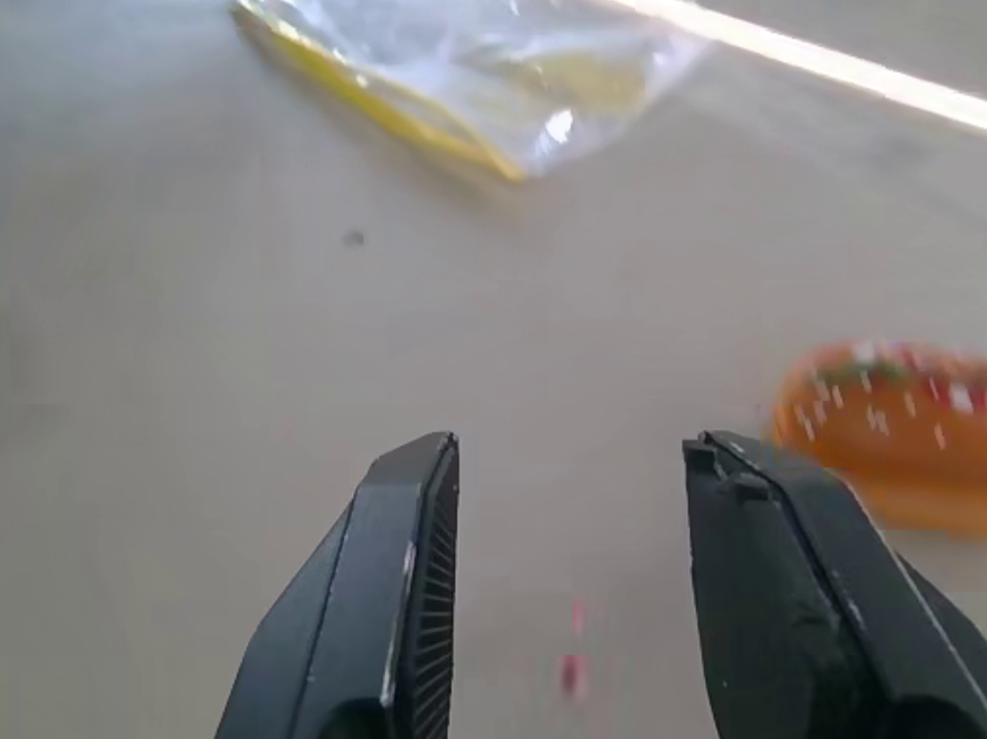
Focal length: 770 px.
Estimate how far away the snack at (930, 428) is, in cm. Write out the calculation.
Physical size ≈ 4.9 cm
Opposite edges: (917, 529), (940, 351)
Size in the image = √((940 − 917)² + (529 − 351)²) = 179 px
Distance = focal length × physical size / size in the image = 770 × 4.9 / 179 = 21.1 cm
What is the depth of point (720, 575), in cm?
8.2
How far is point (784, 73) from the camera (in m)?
0.384
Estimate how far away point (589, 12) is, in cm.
41.6
